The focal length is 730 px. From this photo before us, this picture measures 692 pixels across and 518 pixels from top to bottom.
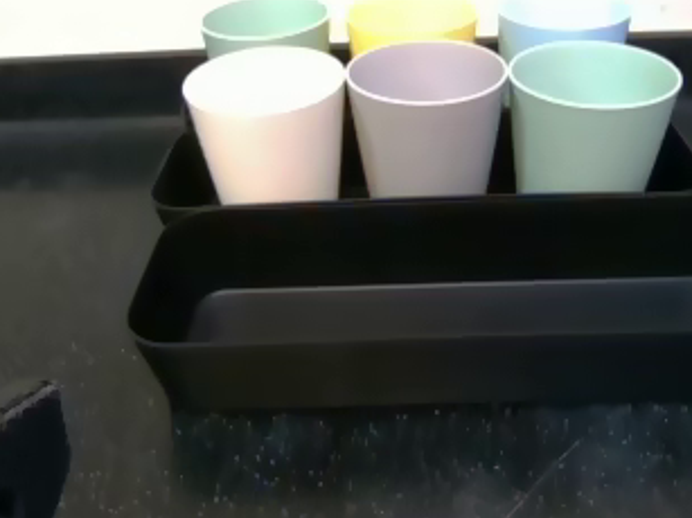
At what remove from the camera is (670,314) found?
329 millimetres

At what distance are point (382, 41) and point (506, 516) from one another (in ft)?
0.846

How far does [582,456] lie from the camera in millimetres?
277

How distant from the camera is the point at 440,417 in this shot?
0.297m

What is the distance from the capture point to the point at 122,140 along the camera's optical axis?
1.742 ft

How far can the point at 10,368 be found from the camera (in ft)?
1.125

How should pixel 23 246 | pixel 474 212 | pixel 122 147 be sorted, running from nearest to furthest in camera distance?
pixel 474 212, pixel 23 246, pixel 122 147

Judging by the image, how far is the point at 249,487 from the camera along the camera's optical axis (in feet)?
0.913

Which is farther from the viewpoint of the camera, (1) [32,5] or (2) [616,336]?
(1) [32,5]

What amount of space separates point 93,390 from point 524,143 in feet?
0.747

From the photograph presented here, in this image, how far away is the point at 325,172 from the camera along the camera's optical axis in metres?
0.360

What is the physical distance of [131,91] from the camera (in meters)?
0.551

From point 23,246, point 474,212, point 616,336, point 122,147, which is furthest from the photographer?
point 122,147

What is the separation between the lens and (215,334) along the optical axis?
1.125 ft

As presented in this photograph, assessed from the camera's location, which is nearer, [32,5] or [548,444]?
[548,444]

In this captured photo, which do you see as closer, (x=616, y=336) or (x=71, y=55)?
(x=616, y=336)

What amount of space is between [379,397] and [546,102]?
0.151 m

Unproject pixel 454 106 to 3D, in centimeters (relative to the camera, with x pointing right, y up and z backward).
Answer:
(4.9, 6.8, -32.3)

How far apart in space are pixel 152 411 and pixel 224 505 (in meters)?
0.061

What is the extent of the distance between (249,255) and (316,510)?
131 millimetres

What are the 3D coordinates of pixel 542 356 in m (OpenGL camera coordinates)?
(0.075, -0.037, -0.278)

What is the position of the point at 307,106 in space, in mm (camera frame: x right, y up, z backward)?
(-17, 70, -331)

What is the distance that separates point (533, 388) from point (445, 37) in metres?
0.207
